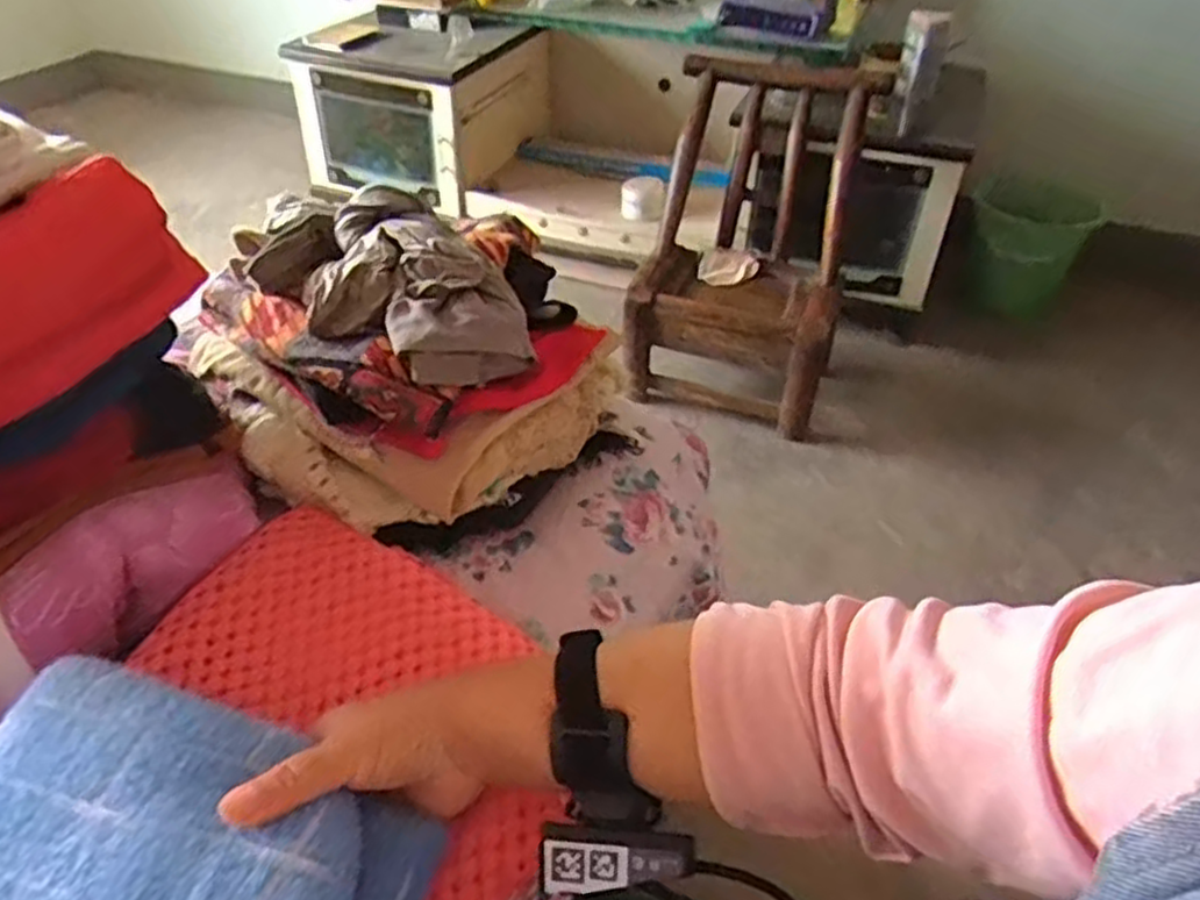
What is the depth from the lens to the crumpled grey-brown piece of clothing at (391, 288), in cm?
57.9
